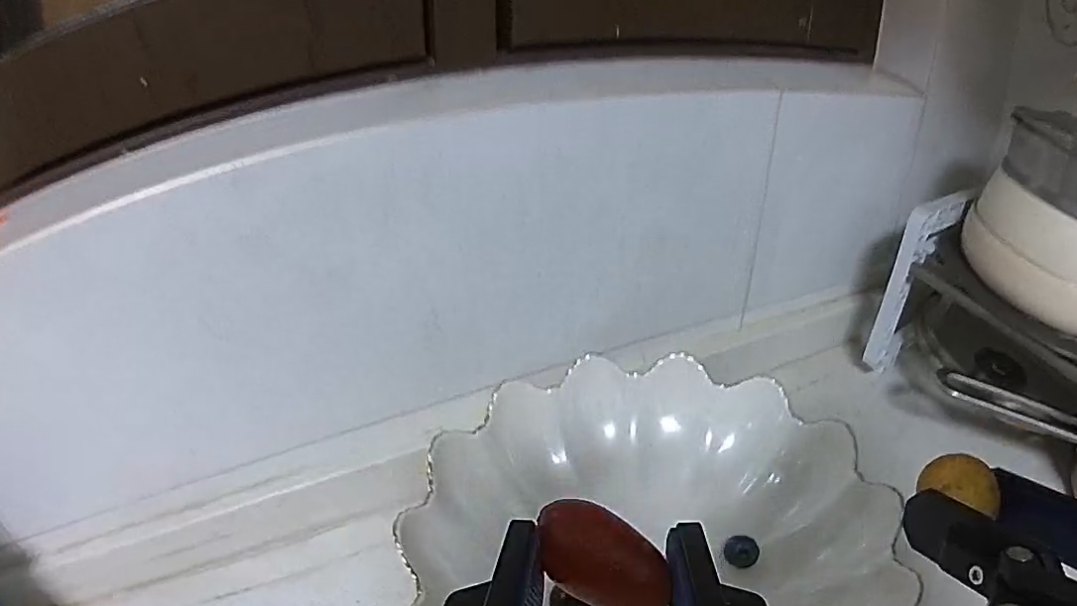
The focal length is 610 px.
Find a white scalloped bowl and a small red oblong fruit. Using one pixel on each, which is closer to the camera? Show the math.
White scalloped bowl: pixel (668, 446), depth ≈ 42.1 cm
Small red oblong fruit: pixel (591, 549), depth ≈ 11.6 cm
Depths: 11.6 < 42.1
Answer: small red oblong fruit
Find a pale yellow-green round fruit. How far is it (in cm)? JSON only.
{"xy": [960, 478], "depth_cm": 15.7}
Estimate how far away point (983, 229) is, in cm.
40.4
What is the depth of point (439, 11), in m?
0.301
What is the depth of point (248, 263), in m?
0.272
